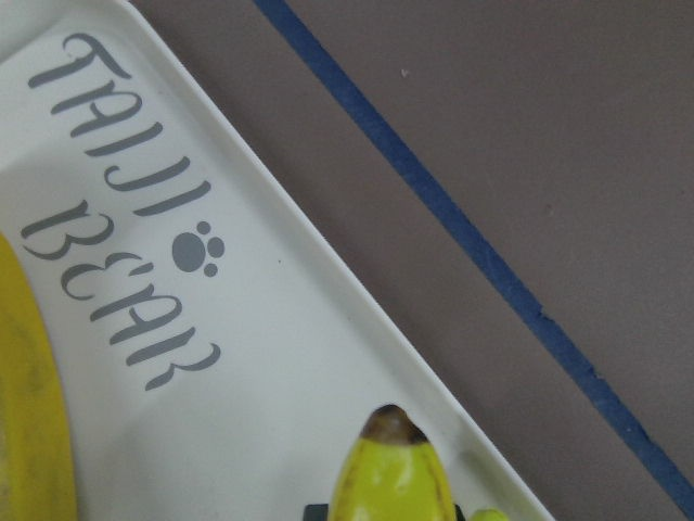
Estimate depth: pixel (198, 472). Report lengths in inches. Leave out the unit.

7.2

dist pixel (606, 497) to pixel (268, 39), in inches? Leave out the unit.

8.7

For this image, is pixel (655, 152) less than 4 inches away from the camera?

no

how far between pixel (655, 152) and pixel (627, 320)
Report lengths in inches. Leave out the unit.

2.8

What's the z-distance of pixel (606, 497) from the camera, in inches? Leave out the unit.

7.7

